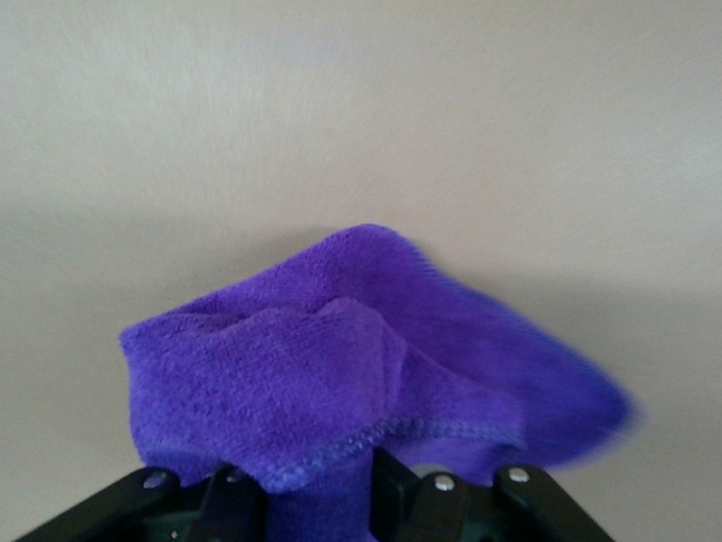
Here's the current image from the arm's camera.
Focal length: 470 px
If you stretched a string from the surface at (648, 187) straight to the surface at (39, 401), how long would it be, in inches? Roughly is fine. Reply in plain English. I'd say 11 in.
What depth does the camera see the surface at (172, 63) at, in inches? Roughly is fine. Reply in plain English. It's 8 in away.
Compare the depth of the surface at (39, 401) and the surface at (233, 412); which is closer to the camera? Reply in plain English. I'd say the surface at (233, 412).
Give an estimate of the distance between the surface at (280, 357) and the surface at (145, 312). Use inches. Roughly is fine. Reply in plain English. The distance is about 4 in.
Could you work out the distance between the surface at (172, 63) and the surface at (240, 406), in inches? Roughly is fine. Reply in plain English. Roughly 6 in.
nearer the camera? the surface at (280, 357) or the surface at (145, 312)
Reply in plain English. Looks like the surface at (280, 357).
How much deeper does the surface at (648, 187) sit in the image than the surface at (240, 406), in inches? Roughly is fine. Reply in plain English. About 3 in further away.
